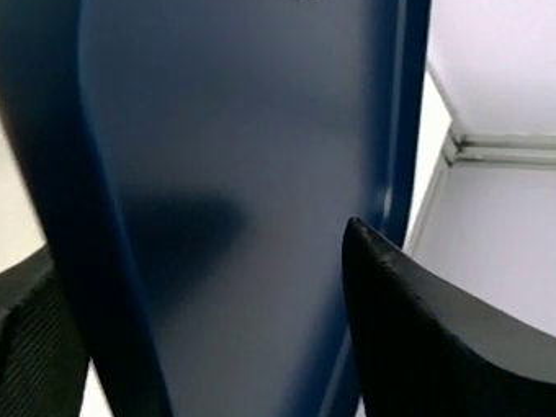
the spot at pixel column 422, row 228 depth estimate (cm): 76
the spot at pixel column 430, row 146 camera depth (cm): 69
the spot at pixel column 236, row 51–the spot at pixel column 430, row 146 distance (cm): 61
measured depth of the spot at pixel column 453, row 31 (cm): 64
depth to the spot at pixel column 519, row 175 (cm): 75
